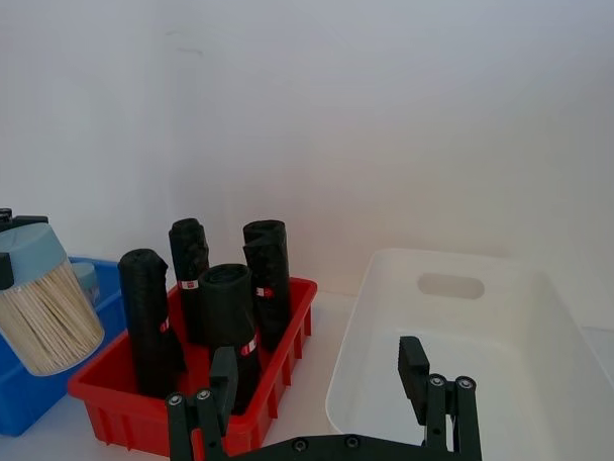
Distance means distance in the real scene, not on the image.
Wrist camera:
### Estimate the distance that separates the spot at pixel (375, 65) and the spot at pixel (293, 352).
35.2cm

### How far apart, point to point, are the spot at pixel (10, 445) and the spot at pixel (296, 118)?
46.7cm

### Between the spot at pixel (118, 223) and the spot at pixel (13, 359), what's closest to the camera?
the spot at pixel (13, 359)

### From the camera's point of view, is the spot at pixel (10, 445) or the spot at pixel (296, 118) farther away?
the spot at pixel (296, 118)

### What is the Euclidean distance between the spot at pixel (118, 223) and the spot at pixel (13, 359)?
26.8cm

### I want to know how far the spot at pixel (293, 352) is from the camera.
44.2cm

